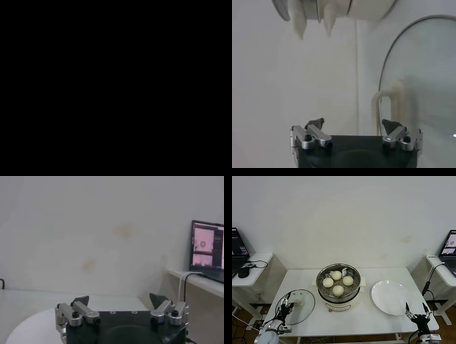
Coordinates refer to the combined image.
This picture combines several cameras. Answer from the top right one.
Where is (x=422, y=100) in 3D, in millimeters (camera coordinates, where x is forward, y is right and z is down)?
(217, 115, 24)

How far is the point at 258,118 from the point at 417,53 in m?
0.577

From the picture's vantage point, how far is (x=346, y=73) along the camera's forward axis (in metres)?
0.594

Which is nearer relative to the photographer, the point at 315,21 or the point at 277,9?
the point at 277,9

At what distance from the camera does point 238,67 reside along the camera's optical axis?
21.97 inches

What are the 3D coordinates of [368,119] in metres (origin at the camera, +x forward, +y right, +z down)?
(0.461, 0.076, 0.109)

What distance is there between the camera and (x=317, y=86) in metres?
0.583

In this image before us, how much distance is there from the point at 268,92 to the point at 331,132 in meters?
0.282

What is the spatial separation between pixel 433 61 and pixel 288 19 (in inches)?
10.45

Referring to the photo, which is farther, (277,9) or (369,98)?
(369,98)

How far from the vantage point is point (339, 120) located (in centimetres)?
58.9

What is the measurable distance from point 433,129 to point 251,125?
1.952 feet

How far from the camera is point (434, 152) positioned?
7.82 inches

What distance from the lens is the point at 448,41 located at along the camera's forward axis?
0.169 meters

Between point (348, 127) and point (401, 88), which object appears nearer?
point (401, 88)

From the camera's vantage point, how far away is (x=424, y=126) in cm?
21.5

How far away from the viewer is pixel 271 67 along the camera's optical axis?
0.569 metres
